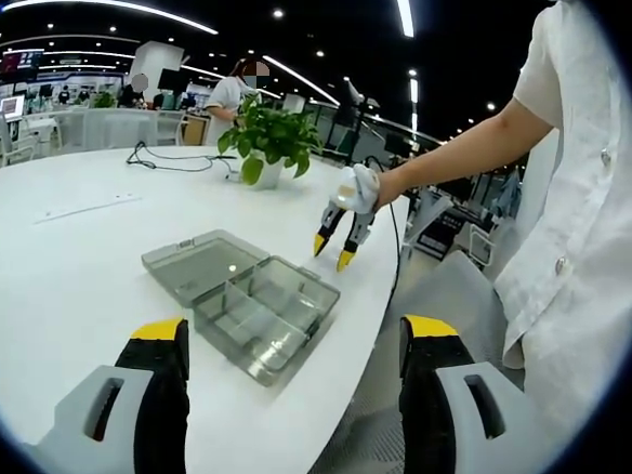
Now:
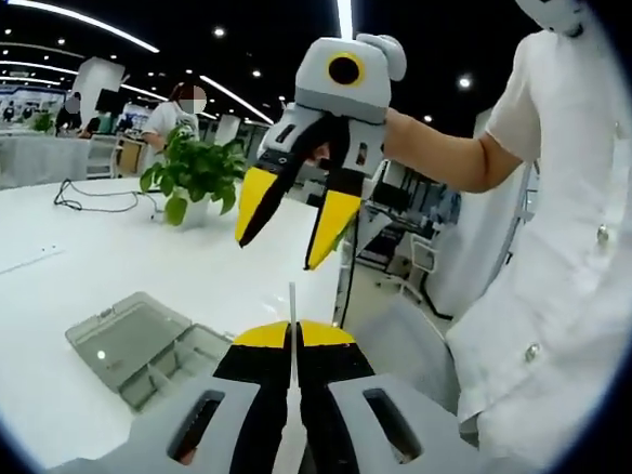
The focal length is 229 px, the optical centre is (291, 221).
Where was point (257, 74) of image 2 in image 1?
[320, 54]
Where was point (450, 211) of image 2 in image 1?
[510, 205]
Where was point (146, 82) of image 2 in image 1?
[207, 63]
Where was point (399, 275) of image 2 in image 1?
hidden
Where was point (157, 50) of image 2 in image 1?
[216, 32]
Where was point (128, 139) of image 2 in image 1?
[192, 115]
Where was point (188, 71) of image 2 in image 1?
[250, 52]
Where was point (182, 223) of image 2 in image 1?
[257, 183]
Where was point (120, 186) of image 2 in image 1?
[193, 152]
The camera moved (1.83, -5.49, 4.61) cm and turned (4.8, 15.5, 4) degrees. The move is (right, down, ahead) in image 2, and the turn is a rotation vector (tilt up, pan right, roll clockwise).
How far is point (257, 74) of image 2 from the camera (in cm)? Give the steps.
Match in image 1: (320, 54)
Lens distortion: too large to triangulate
Depth ≈ 388.6 cm
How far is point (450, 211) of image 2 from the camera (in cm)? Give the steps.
Match in image 1: (510, 205)
Lens distortion: too large to triangulate
Depth ≈ 226.8 cm
